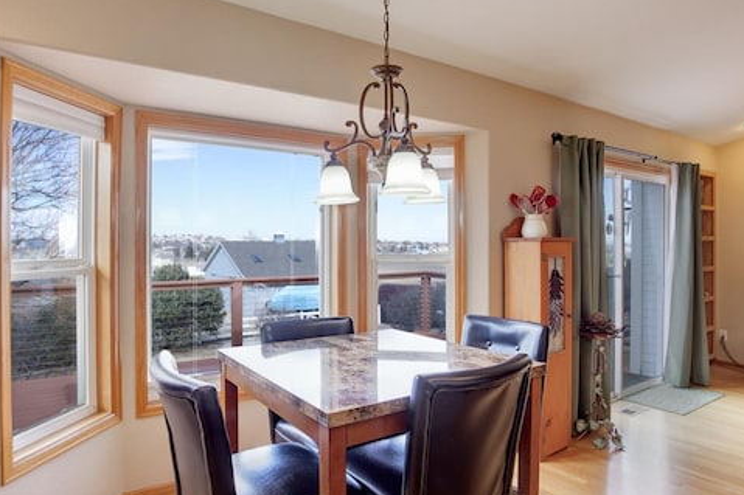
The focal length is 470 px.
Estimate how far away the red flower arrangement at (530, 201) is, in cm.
323.6
